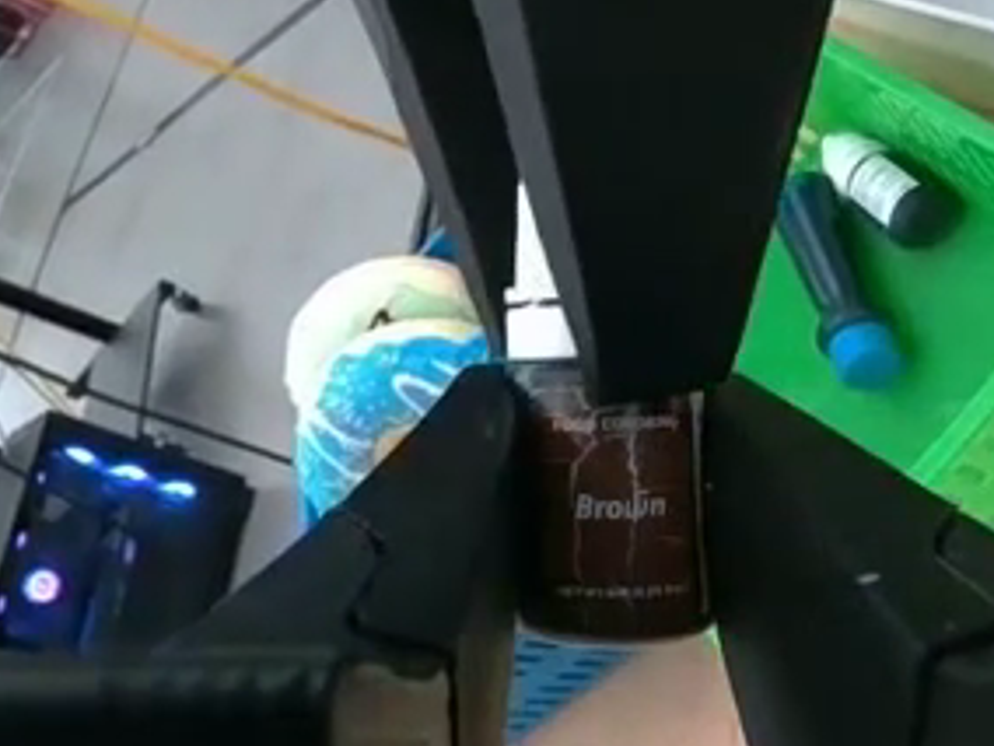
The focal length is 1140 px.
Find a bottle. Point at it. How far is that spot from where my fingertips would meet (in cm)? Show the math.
Where the fingertips would meet: at (600, 409), depth: about 11.0 cm
Bottle: at (614, 457), depth: about 9.4 cm
Ahead = object depth - fingertip depth = 9.4 - 11.0 = -1.6 cm
Right of the fingertips: about 0.0 cm
Down from the fingertips: about 0.1 cm
Straight-line distance = sqrt(ahead^2 + right^2 + down^2) = sqrt((-1.6)^2 + 0.0^2 + 0.1^2) = 1.6 cm
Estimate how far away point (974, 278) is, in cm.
27.8
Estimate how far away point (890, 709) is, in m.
0.063
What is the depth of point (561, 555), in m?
0.093
